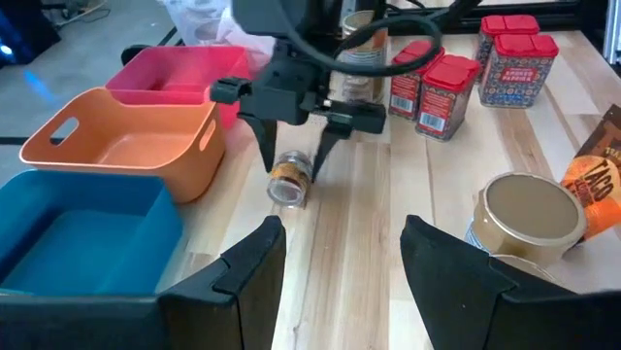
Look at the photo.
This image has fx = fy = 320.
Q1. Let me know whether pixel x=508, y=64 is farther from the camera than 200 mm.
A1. Yes

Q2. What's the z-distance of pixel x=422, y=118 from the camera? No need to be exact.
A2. 397 mm

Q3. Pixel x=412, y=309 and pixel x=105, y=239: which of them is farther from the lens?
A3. Pixel x=105, y=239

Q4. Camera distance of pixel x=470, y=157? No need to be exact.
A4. 378 mm

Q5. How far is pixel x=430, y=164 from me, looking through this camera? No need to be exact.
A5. 378 mm

